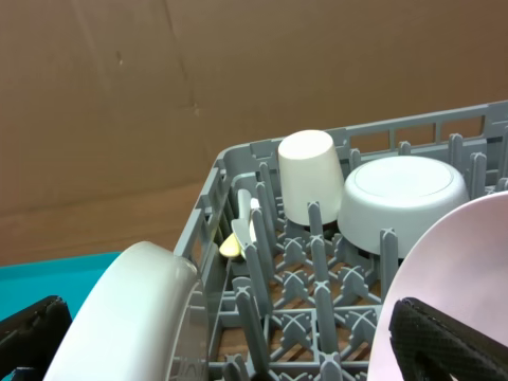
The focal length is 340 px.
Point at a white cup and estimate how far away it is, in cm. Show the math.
Position in the image: (311, 175)
Opposite edges: (281, 180), (342, 174)
Apparent size = sqrt((342 - 281)^2 + (180 - 174)^2) = 61 px
Actual size ≈ 6.3 cm
Depth = focal length * actual size / apparent size = 340 * 6.3 / 61 = 35.1 cm
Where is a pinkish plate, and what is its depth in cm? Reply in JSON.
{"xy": [485, 269], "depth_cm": 14.3}
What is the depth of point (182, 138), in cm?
62.3
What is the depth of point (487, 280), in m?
0.144
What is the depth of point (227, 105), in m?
0.588
